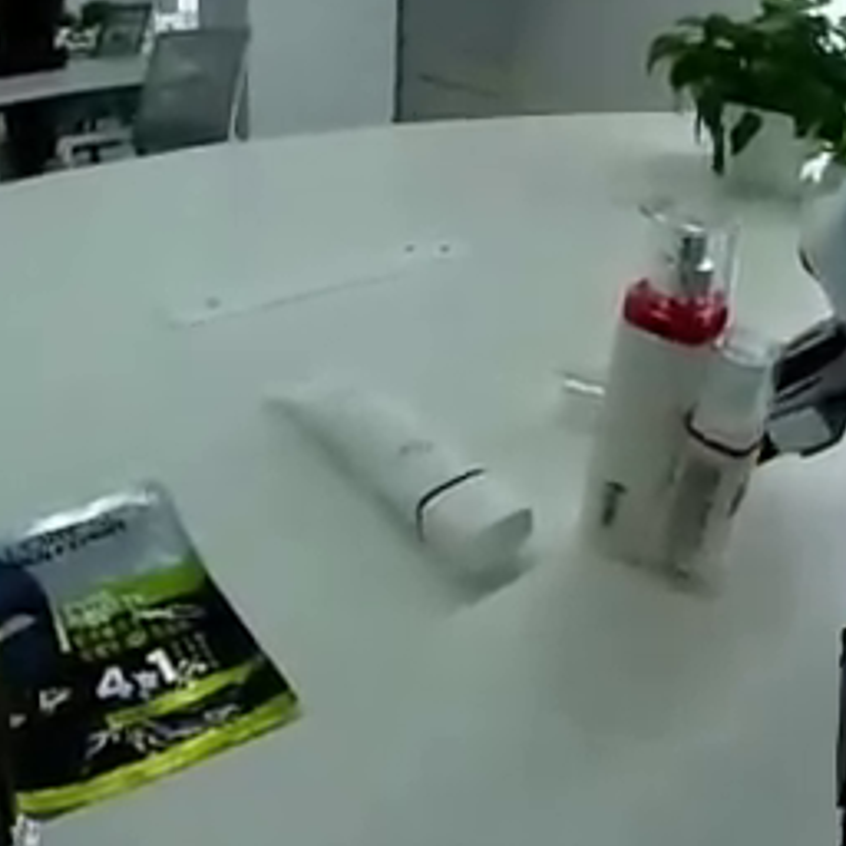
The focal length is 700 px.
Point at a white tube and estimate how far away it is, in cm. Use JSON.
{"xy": [437, 490], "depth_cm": 31.3}
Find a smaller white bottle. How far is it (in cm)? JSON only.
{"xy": [725, 424], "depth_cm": 25.5}
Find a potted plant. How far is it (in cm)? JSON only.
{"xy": [784, 84], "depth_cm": 84.4}
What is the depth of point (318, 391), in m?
0.432
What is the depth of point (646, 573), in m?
0.302
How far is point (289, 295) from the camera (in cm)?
55.7
